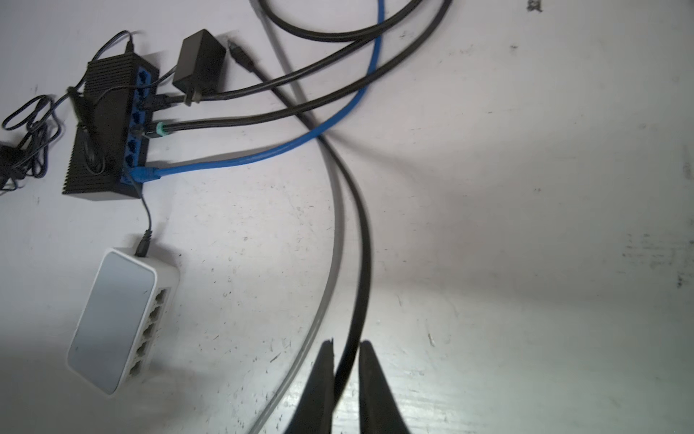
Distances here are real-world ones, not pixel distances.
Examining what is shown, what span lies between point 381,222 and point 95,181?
0.276 m

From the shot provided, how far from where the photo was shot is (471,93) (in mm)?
191

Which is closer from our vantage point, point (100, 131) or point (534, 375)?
point (534, 375)

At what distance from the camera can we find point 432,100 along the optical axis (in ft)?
0.647

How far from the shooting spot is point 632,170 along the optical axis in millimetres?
159

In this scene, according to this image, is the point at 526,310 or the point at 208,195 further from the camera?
the point at 208,195

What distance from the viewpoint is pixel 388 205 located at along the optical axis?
0.632 ft

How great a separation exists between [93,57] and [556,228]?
0.518 metres

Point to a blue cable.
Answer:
(262, 154)

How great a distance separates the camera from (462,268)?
0.174 m

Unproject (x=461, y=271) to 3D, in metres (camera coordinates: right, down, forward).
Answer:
(0.082, 0.038, 0.173)

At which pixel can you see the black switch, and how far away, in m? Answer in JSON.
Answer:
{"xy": [102, 127], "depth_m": 0.246}

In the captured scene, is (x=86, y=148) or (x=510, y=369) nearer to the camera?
(x=510, y=369)

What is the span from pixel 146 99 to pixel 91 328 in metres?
0.210

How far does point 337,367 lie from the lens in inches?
7.18

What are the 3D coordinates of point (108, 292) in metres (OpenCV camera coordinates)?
(-0.211, 0.066, 0.217)

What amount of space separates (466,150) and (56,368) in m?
0.433

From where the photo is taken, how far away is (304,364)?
0.189 m

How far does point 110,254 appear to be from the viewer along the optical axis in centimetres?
22.3
